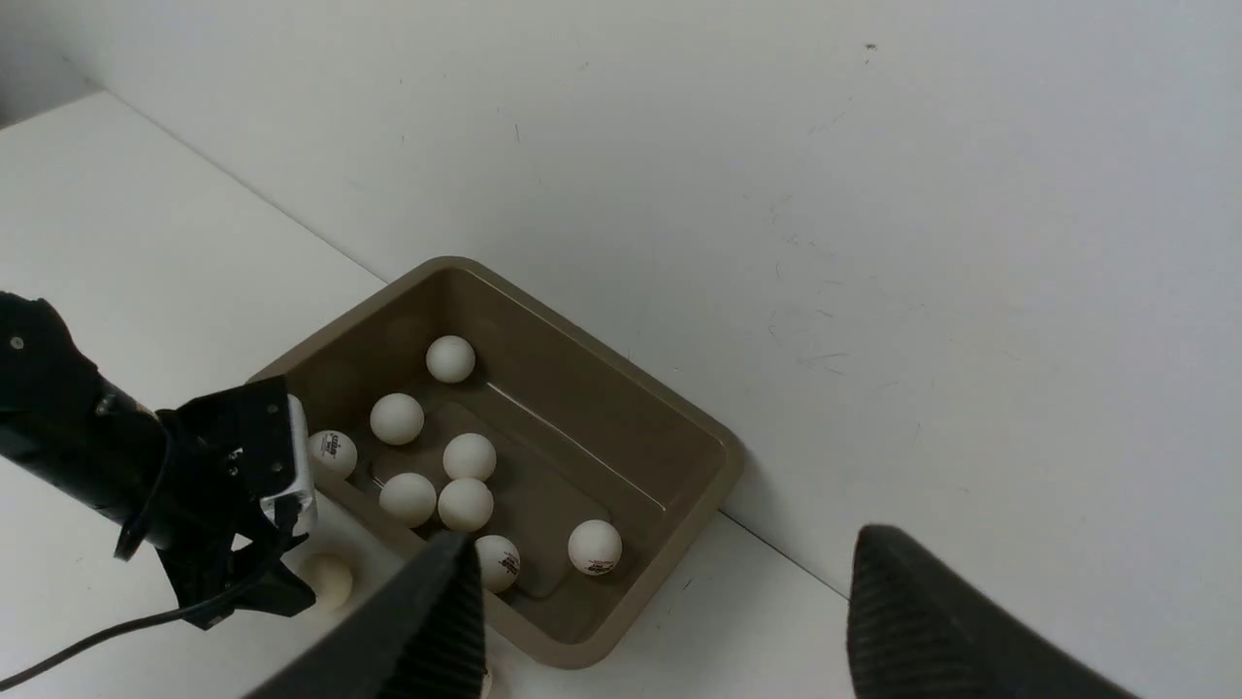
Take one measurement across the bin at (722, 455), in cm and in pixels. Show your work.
Actual size ~ 31.2 cm
Edge pixels: (334, 320), (669, 574)
Size in pixels = sqrt((669 - 334)**2 + (574 - 320)**2) = 420 px
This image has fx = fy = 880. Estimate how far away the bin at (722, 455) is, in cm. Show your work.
Distance from the camera = focal length * actual size / size in pixels = 880 * 31.2 / 420 = 65.4 cm
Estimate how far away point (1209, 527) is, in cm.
49.3
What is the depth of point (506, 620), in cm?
52.8
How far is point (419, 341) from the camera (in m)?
0.735
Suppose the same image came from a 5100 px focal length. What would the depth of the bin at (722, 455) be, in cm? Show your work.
Distance from the camera = focal length * actual size / size in pixels = 5100 * 31.2 / 420 = 378.9 cm
